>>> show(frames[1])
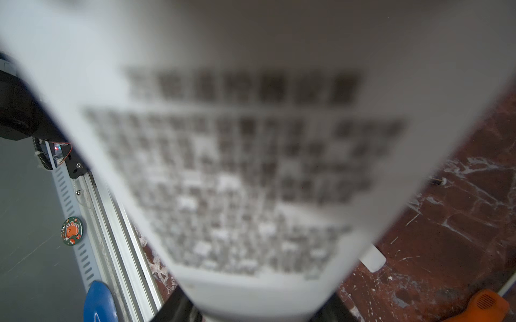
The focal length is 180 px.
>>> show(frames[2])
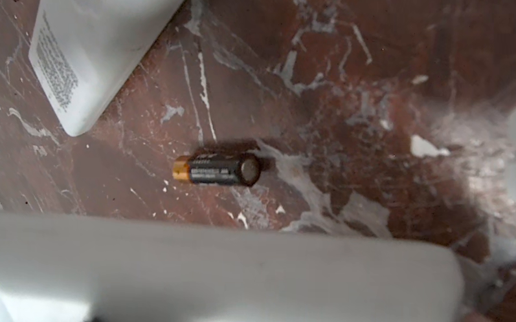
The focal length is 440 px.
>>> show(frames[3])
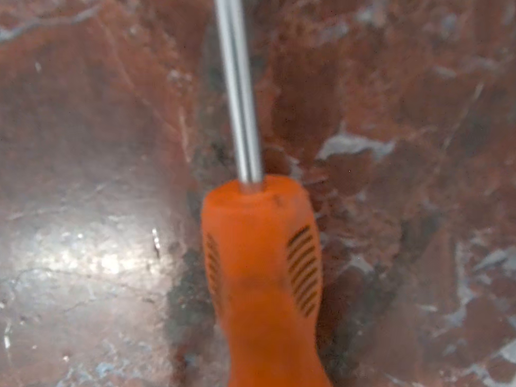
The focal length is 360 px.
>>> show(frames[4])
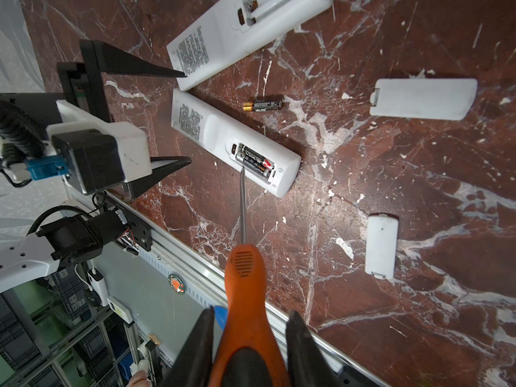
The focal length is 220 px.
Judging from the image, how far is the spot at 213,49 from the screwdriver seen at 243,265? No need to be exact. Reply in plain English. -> Estimated: 211 mm.
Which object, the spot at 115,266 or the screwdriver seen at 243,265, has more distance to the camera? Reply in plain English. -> The spot at 115,266 is the more distant one.
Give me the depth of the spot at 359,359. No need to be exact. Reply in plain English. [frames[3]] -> 95 mm.
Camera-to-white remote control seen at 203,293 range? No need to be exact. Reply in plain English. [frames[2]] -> 96 mm or so.
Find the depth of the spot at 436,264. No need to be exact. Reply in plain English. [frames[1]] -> I'd say 219 mm.
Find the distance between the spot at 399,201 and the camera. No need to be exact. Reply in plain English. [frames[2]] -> The spot at 399,201 sits about 109 mm away.
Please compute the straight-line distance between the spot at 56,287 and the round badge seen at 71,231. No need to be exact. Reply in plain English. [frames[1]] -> I get 104 mm.
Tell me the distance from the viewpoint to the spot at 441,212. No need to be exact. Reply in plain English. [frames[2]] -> It's roughly 101 mm from the lens.
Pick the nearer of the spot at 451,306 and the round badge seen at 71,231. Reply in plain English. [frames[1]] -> The spot at 451,306 is closest.
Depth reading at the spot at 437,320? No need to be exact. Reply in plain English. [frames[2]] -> Its depth is about 91 mm.
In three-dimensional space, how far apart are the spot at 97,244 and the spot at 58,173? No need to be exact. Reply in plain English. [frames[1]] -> Roughly 176 mm.
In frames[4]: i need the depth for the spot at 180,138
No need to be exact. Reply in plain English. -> 318 mm.
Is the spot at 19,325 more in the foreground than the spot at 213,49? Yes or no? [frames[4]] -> no
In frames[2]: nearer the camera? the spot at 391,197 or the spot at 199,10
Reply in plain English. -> That's the spot at 391,197.
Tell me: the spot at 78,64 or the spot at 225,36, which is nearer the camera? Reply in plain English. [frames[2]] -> That's the spot at 225,36.
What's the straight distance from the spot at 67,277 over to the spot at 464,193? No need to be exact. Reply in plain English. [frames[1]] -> About 633 mm.
